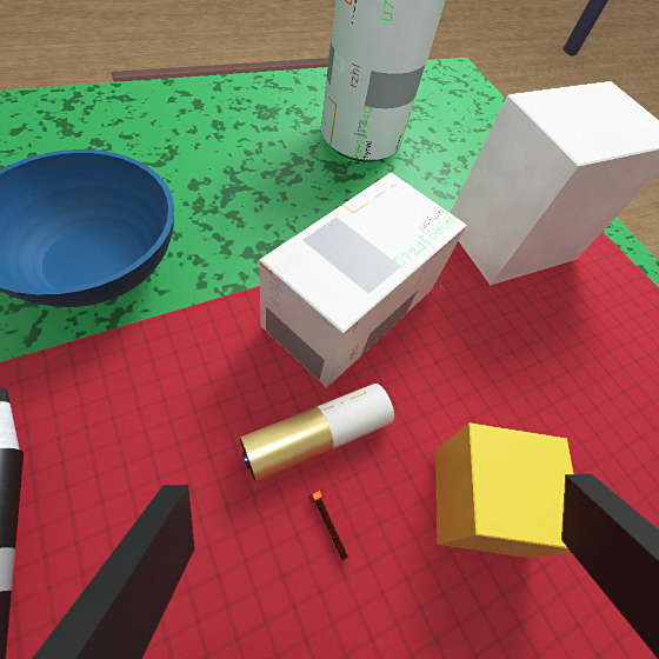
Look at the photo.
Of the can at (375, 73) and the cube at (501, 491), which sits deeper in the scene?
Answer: can
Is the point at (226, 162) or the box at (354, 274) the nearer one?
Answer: box at (354, 274)
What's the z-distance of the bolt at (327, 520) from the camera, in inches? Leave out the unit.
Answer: 7.2
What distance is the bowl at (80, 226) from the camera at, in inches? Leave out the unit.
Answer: 9.8
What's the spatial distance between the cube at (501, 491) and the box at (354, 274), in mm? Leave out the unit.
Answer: 106
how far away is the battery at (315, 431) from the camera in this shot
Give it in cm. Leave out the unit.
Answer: 18.7
